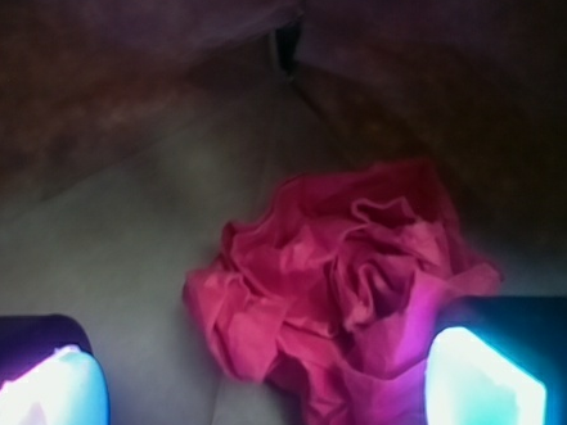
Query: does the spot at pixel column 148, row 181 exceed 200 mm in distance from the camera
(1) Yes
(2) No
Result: 2
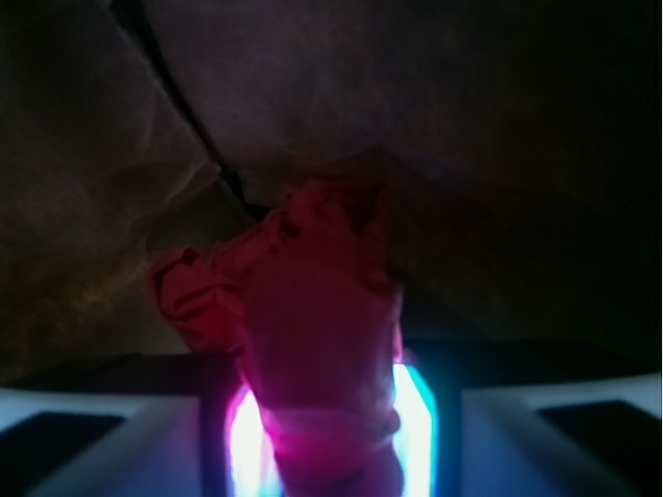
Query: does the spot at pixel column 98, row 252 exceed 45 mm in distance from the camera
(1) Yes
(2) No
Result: 1
